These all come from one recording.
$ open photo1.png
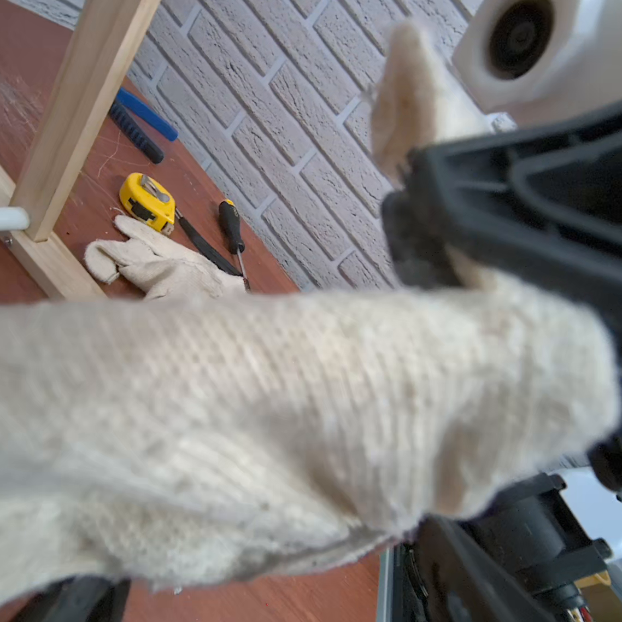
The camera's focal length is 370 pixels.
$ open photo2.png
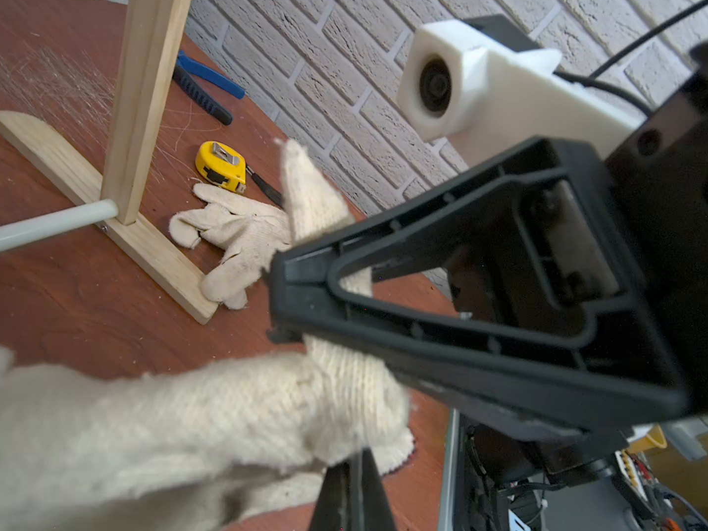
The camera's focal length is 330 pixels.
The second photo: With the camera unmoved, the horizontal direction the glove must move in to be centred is right.
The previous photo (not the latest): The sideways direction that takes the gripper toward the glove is left.
